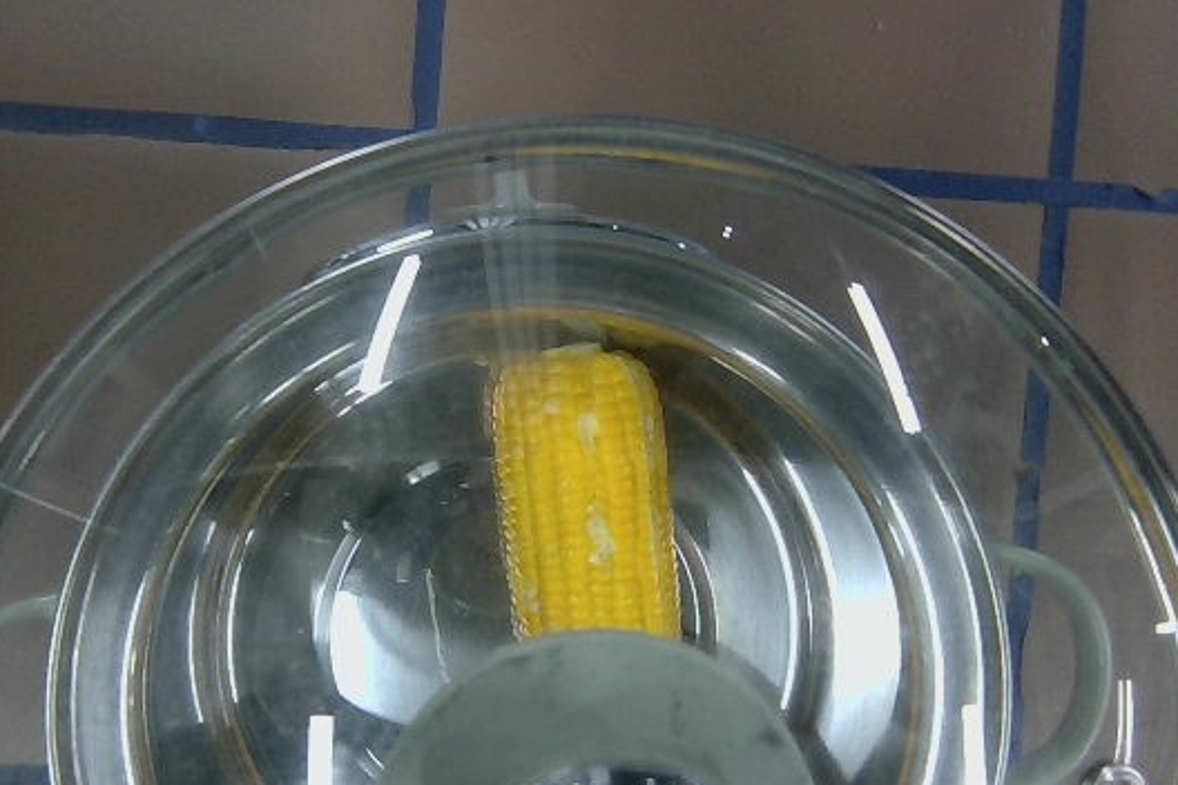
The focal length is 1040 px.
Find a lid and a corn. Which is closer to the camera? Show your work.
Lid: at (987, 730), depth ≈ 22.8 cm
Corn: at (576, 413), depth ≈ 28.0 cm
Depths: 22.8 < 28.0
Closer to the camera: lid
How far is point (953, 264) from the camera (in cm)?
18.4
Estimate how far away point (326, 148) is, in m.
0.373
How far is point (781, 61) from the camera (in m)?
0.382
